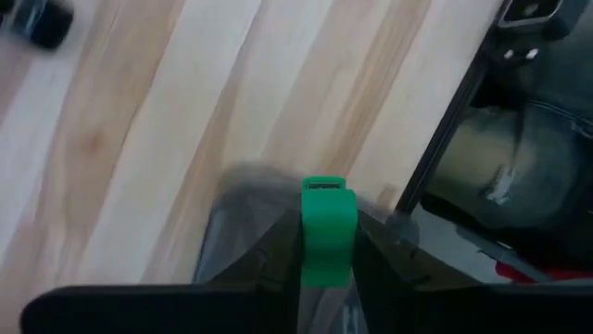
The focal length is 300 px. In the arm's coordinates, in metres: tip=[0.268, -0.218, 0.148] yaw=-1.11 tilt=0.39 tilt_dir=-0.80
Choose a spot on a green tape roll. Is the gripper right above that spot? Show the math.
Green tape roll: at (328, 200)
Where the gripper would land: (238, 148)
Gap right in the picture ≈ -0.005 m (measured parallel to the ground, though from here the point appears right of the landing spot)
Gap up in the picture ≈ 0.013 m (measured parallel to the ground, though from here the point appears below the landing spot)
Picture right, in the arm's axes = (cos(yaw), sin(yaw)) = (cos(-1.11), sin(-1.11)) = (0.445, -0.896)
Picture up, in the arm's axes = (-sin(yaw), cos(yaw)) = (0.896, 0.445)
Move = gap right × picture right + gap up × picture up = -0.005 × (0.445, -0.896) + 0.013 × (0.896, 0.445) = (0.009, 0.010) m
Goal = tip + move = (0.268, -0.218) + (0.009, 0.010) = (0.277, -0.208) m
Distance to move = √(0.009² + 0.010²) = 0.013 m
Lined up (within 0.02 m)? 0.013 < 0.02, so yes
